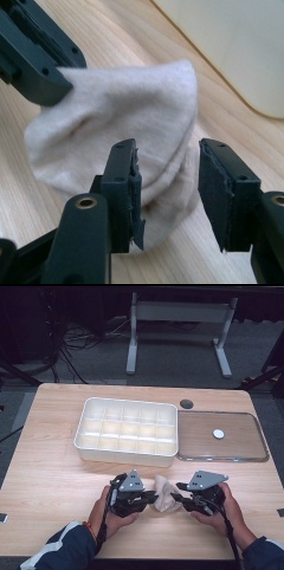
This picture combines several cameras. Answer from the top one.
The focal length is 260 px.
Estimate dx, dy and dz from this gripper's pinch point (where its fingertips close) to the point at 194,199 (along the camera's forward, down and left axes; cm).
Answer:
(2.3, 2.4, -1.7)

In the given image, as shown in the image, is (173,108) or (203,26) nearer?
(173,108)

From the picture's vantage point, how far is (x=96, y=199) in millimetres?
63

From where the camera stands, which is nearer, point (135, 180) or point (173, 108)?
point (135, 180)

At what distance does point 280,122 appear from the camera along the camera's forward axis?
0.174 metres

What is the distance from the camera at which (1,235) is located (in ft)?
0.410

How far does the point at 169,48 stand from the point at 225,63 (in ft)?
0.162

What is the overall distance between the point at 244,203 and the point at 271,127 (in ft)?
0.413

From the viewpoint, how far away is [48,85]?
0.103m

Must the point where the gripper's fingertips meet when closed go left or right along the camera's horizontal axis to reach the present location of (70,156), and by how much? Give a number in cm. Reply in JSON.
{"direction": "left", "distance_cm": 3.9}

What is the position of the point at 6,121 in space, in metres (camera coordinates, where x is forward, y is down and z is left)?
(0.159, -0.013, 0.083)

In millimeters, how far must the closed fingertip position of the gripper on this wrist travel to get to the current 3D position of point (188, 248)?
51

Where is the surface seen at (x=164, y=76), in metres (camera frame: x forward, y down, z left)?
(0.106, -0.027, -0.010)

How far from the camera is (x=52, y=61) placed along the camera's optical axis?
114 millimetres

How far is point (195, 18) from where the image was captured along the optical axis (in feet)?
0.613

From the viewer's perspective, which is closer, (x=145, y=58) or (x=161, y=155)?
(x=161, y=155)

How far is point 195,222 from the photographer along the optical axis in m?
0.135

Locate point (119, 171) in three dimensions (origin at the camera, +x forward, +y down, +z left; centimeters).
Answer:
(6.9, 0.8, 0.6)

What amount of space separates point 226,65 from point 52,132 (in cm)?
13.3

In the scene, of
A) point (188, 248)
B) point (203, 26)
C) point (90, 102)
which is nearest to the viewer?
point (90, 102)

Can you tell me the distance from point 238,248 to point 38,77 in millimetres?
91

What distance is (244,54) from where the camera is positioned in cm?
15.9

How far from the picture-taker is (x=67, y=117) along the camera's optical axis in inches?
3.88

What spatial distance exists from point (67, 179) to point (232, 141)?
107 mm

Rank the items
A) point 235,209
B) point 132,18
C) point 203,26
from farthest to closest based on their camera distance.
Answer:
1. point 132,18
2. point 203,26
3. point 235,209

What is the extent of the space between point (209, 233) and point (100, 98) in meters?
0.088

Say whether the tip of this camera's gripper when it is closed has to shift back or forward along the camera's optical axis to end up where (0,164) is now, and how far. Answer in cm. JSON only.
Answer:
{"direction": "forward", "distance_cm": 3.2}
